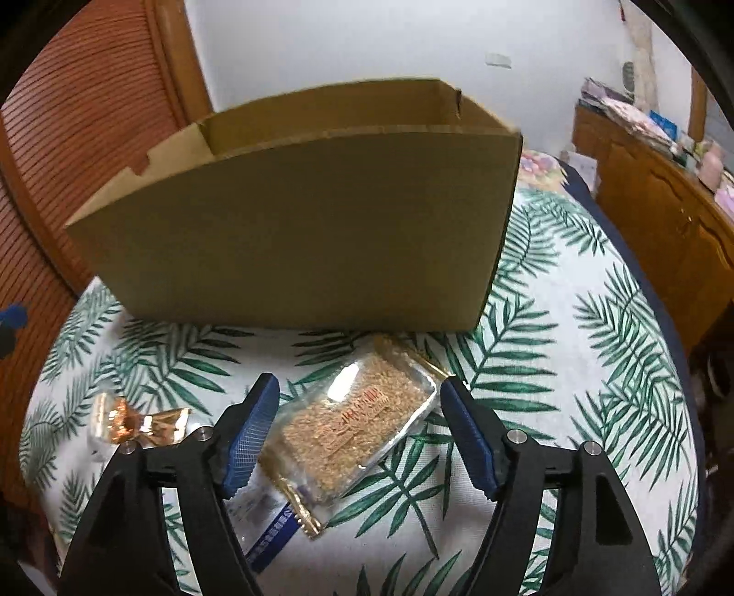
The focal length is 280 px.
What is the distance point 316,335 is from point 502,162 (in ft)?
0.477

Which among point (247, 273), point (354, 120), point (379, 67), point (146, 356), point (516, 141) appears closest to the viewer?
point (516, 141)

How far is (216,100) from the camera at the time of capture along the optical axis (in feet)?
4.769

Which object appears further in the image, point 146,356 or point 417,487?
point 146,356

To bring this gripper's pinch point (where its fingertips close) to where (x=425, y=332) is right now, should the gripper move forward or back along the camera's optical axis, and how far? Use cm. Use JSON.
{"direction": "forward", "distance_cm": 4.1}

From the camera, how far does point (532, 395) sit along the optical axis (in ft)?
0.443

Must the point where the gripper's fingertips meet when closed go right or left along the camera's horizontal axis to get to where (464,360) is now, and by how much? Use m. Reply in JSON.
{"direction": "right", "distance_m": 0.061}

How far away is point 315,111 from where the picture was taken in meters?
0.262

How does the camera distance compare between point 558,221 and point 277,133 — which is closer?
point 558,221

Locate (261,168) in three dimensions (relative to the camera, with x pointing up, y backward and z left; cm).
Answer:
(5.1, -9.3, 3.7)

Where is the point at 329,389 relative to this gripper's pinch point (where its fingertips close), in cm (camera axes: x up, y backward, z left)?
(-0.6, -0.8, 1.6)

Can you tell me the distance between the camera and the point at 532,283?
18.6cm

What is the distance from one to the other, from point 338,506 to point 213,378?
0.379 feet

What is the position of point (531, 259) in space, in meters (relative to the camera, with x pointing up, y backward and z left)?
(0.037, -0.203, -0.144)

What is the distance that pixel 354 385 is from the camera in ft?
0.448

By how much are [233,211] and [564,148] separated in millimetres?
2300

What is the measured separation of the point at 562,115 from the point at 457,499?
2.237 meters

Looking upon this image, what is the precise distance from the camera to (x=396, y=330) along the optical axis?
0.173 meters

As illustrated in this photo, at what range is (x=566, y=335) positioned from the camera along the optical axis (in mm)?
154

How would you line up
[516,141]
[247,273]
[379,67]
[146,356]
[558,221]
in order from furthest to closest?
[379,67]
[558,221]
[146,356]
[247,273]
[516,141]

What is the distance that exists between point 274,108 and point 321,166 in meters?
0.259

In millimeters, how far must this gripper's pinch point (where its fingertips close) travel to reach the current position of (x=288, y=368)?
60

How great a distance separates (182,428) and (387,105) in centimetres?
34.5

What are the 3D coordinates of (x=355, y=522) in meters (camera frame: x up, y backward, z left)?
(-0.106, -0.107, 0.002)

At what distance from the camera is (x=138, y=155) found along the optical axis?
62.0cm

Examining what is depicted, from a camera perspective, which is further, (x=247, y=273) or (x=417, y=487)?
(x=247, y=273)

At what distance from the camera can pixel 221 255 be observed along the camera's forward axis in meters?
0.134
